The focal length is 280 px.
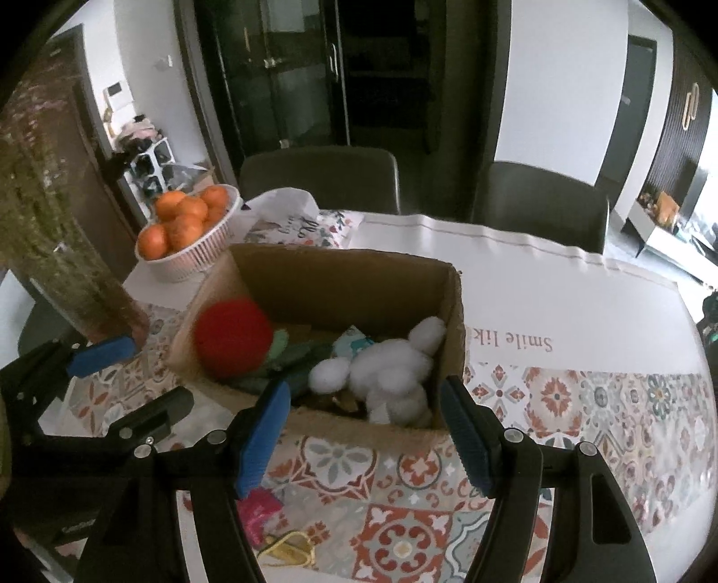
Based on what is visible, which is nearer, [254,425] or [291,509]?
[254,425]

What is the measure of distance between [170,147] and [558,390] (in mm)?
2088

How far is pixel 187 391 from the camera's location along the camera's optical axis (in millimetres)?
120

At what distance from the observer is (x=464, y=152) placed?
1256 mm

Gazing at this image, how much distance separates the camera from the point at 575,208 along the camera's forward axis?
46.6 cm

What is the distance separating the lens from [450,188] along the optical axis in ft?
4.800

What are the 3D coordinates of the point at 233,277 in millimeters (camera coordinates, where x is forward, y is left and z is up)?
(279, 142, 35)

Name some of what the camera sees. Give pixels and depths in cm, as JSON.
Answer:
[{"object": "counter", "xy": [583, 305], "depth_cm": 37.2}]

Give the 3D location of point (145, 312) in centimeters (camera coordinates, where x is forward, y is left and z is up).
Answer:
(39.6, 40.4, -0.7)

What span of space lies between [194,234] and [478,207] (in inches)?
21.66

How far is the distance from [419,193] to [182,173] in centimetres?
144.6

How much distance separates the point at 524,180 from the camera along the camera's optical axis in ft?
1.546

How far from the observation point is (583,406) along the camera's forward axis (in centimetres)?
27.5

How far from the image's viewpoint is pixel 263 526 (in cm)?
22.1

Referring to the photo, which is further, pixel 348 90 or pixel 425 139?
pixel 425 139

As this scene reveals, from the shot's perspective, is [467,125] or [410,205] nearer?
[467,125]

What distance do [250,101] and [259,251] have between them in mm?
1453

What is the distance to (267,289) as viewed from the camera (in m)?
0.314
